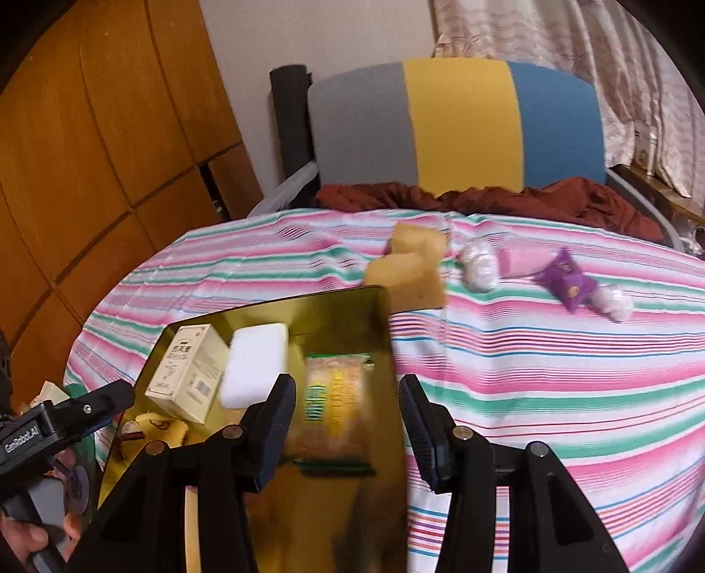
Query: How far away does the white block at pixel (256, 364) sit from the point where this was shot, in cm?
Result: Estimated at 23 cm.
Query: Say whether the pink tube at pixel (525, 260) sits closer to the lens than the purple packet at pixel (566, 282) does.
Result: no
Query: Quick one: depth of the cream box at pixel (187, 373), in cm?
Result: Approximately 23 cm.
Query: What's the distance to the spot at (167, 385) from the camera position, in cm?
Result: Roughly 22 cm from the viewpoint.
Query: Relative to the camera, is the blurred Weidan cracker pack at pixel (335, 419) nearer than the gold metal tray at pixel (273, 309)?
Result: yes
